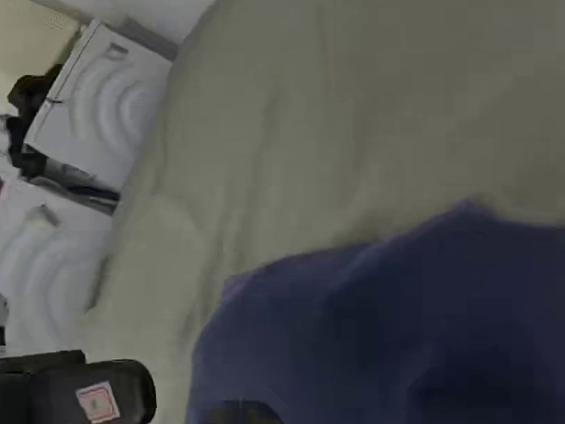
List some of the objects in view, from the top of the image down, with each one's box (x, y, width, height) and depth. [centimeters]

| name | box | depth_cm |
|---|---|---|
| white wavy-front cabinet | [26, 23, 145, 169] | 120.9 |
| black cloth item | [6, 65, 55, 115] | 112.1 |

